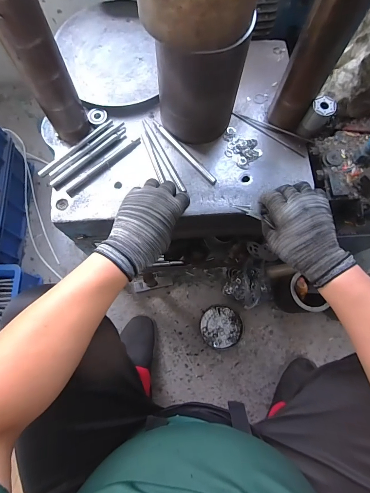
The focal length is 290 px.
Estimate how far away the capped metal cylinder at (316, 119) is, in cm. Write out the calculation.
Edge pixels: (330, 97), (305, 138)
Actual size ~ 8.2 cm
Size in pixels = sqrt((330 - 305)**2 + (138 - 97)**2) = 48 px
Distance = focal length * actual size / size in pixels = 290 * 8.2 / 48 = 49.5 cm
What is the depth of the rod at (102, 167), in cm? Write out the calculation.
Edge pixels: (66, 193), (139, 138)
Actual size ~ 16.1 cm
Size in pixels = sqrt((139 - 66)**2 + (193 - 138)**2) = 91 px
Distance = focal length * actual size / size in pixels = 290 * 16.1 / 91 = 51.3 cm
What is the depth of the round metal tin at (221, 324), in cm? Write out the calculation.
Edge pixels: (221, 305), (221, 349)
Actual size ~ 13.3 cm
Size in pixels = 349 - 305 = 44 px
Distance = focal length * actual size / size in pixels = 290 * 13.3 / 44 = 87.7 cm
